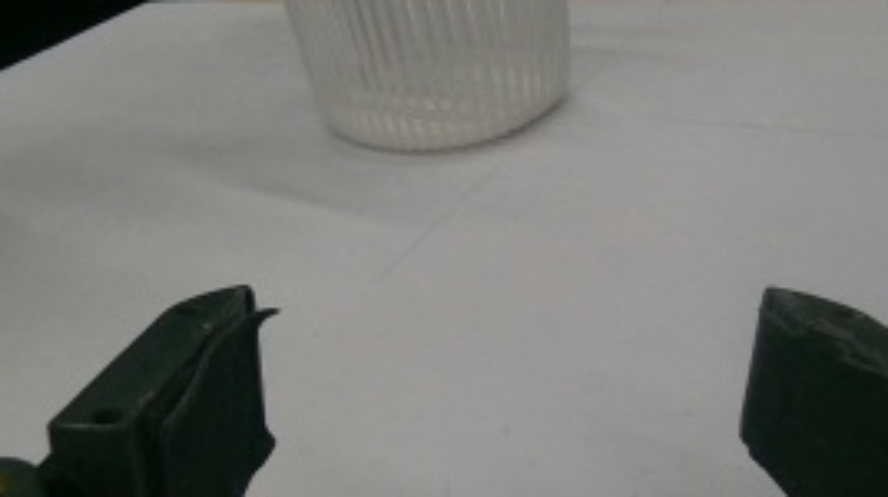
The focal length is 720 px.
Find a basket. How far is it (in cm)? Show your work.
Location: (432, 31)
Opposite edges: (296, 34), (568, 34)
Apparent size = 568 - 296 = 272 px
True size: about 11.7 cm
Depth = focal length * true size / apparent size = 720 * 11.7 / 272 = 31.0 cm
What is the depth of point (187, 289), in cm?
26.7
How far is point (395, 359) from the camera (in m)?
0.216
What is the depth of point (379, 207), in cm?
28.8
